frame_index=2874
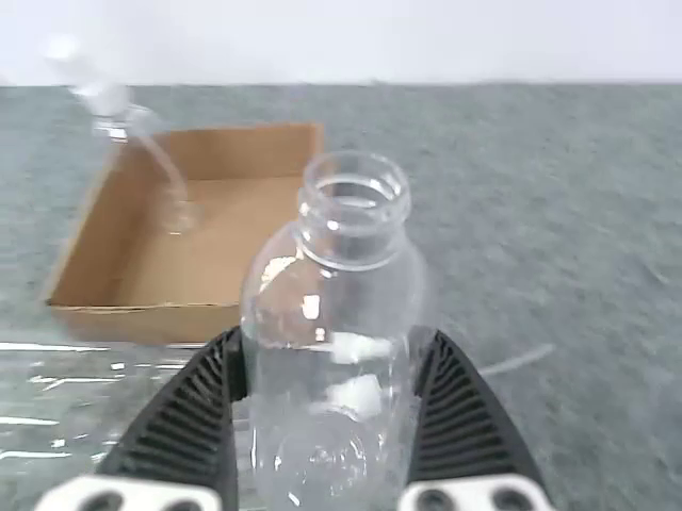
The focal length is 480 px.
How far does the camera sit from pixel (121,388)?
29.6 centimetres
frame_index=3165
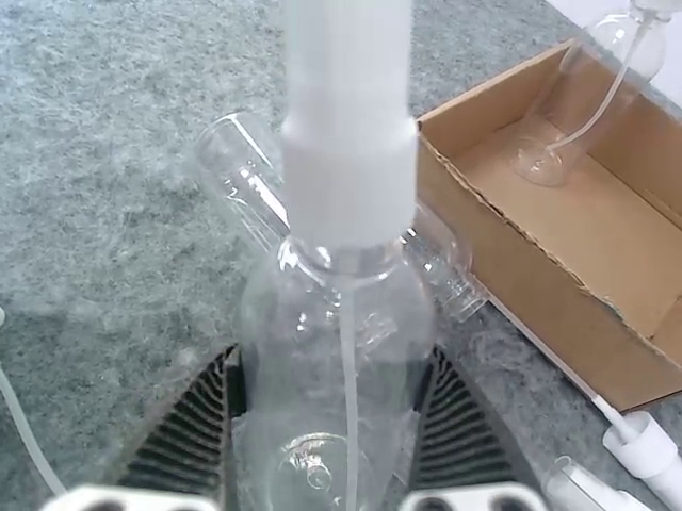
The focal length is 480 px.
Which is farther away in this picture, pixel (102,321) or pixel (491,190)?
Pixel (491,190)
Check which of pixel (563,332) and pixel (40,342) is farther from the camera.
Pixel (563,332)
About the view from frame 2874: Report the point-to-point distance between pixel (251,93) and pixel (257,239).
20.0 centimetres
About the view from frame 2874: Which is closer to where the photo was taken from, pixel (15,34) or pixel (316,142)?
Pixel (316,142)
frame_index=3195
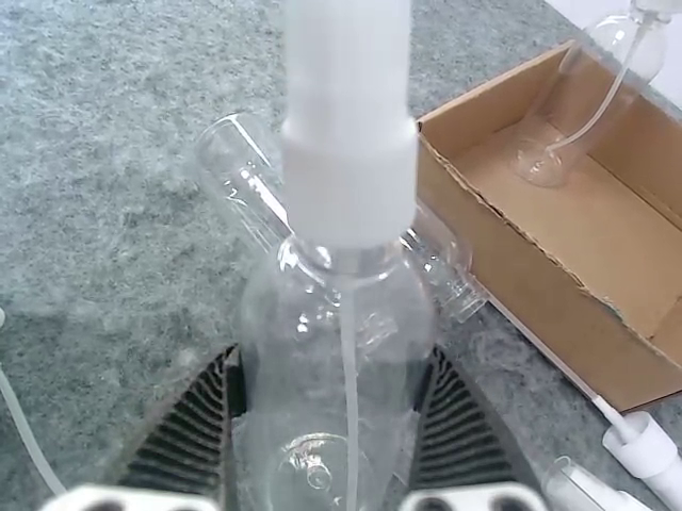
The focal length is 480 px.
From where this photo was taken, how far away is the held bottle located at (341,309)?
9.8 centimetres
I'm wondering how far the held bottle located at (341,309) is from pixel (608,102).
23.5 centimetres
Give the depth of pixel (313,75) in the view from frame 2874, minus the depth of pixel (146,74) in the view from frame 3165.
20.9 centimetres
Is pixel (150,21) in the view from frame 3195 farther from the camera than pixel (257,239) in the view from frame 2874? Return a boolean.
False
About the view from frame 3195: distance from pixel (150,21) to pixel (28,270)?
17.6 centimetres
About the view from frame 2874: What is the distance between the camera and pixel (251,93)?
49.0 centimetres
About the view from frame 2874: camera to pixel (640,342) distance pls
29.4 centimetres
